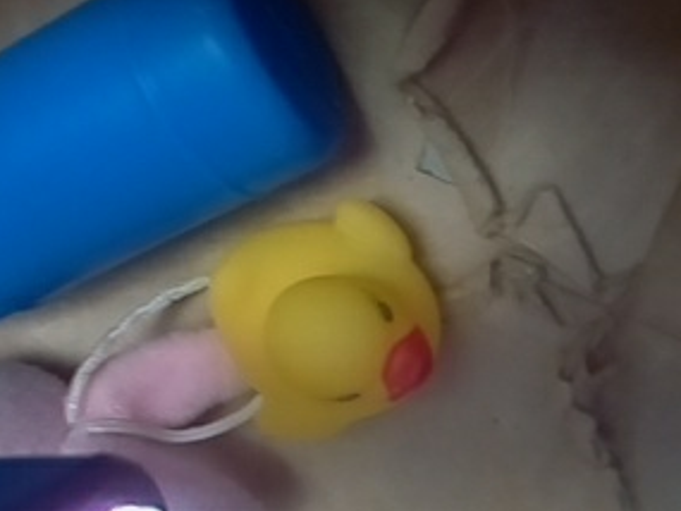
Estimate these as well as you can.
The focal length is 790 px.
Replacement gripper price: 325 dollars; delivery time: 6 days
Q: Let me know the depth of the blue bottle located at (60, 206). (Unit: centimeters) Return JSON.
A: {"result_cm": 10.7}
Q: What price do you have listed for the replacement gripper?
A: 325 dollars
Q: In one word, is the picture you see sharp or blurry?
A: Blurry
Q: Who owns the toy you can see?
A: I can't tell who owns it from the photo.
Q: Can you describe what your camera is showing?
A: I see a yellow rubber duck with a red beak next to a smooth, rounded blue object, with a pale loop of cord and a pink thing beside the duck, all on a light, creased surface.
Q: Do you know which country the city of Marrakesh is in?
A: Marrakesh is in Morocco.
